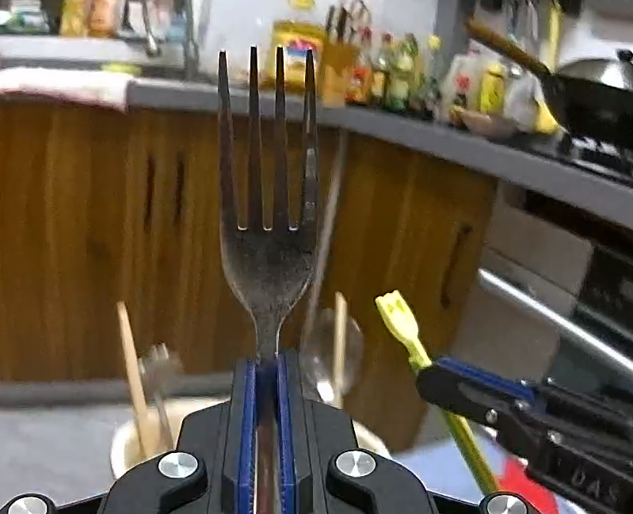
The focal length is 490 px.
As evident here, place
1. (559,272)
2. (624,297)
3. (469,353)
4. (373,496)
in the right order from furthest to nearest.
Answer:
(469,353) → (559,272) → (624,297) → (373,496)

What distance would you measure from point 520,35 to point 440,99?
12.48 inches

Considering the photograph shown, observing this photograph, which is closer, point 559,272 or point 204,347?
point 559,272

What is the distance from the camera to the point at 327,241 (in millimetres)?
1182

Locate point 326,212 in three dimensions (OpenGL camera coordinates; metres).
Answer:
(0.023, 0.105, -1.164)

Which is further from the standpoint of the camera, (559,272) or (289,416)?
(559,272)

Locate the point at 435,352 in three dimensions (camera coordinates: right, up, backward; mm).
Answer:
(215, -171, -850)

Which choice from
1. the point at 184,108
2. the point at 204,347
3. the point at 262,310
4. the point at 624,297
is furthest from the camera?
the point at 204,347

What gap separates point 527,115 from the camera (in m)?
1.245

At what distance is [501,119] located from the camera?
1177 millimetres

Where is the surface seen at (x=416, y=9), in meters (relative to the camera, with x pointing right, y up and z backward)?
(0.334, 0.787, -1.401)

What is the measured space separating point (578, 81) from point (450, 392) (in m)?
0.752

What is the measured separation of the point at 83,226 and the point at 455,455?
81.2 centimetres

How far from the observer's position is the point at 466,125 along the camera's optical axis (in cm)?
125.7

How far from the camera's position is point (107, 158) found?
0.888 meters

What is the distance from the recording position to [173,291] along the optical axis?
3.501 feet

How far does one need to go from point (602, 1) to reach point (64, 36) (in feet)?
4.917

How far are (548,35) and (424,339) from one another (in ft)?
2.945

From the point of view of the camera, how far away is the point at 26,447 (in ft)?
2.969

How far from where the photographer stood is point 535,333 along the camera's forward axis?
661mm

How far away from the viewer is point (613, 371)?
0.539m

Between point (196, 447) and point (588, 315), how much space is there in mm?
635

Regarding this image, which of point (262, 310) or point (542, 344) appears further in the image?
point (542, 344)
